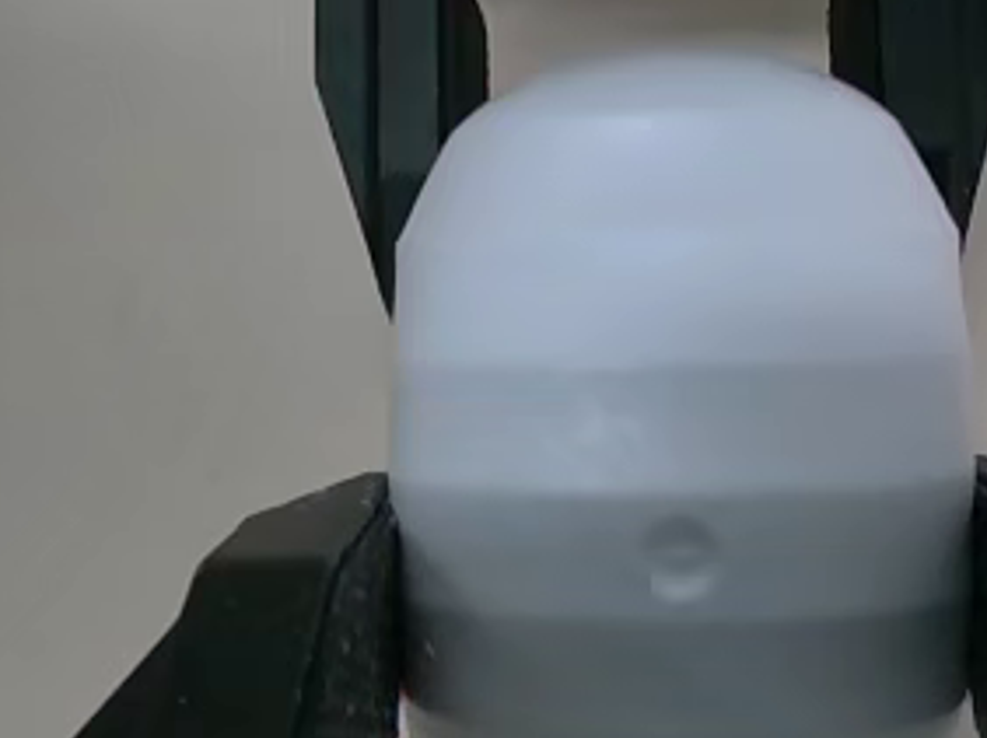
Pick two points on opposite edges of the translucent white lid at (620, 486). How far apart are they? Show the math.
Physical size ≈ 3.9 cm
Opposite edges: (393, 481), (970, 496)
Size in pixels = √((970 − 393)² + (496 − 481)²) = 577 px
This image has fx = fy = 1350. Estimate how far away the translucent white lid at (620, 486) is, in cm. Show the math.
Distance from the camera = focal length × physical size / size in pixels = 1350 × 3.9 / 577 = 9.1 cm
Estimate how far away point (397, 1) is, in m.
0.135
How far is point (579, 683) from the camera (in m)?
0.089
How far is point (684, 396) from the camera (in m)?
0.086
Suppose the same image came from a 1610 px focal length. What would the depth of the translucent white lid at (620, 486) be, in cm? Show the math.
Distance from the camera = focal length × physical size / size in pixels = 1610 × 3.9 / 577 = 10.9 cm
